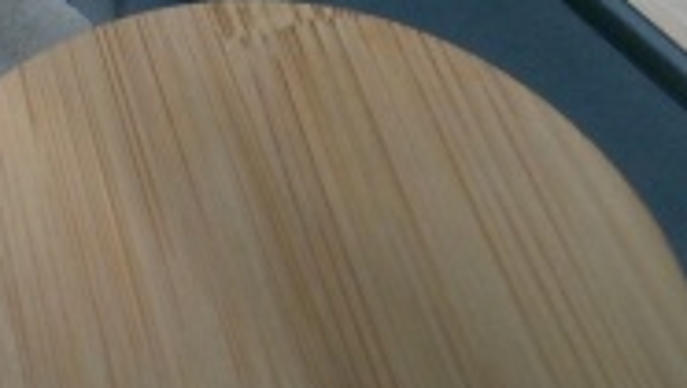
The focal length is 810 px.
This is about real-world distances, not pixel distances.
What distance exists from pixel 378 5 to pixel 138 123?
6.48 inches

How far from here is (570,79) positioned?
0.224 metres

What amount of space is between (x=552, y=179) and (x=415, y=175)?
10 millimetres

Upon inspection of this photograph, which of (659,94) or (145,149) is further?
(659,94)

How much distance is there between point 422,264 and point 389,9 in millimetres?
167

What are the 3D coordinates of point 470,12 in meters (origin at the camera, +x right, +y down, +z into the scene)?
(0.031, -0.047, 0.227)

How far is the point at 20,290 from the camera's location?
0.054 meters

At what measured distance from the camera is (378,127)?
2.57 inches

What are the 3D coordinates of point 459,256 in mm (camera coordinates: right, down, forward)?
(8, 5, 62)

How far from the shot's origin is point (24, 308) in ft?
0.177

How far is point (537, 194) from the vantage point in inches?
2.57

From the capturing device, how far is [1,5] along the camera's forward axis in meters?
0.111

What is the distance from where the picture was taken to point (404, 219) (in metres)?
0.062

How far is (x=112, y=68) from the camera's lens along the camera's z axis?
6.4 centimetres

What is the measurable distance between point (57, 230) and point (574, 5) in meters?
0.202

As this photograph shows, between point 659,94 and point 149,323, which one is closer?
point 149,323

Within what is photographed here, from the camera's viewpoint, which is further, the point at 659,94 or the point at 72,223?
the point at 659,94

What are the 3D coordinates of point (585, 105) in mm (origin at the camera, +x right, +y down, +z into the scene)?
(58, -21, 221)

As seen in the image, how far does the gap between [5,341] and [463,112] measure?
0.129 feet

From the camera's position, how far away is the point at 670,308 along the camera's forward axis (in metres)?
0.063
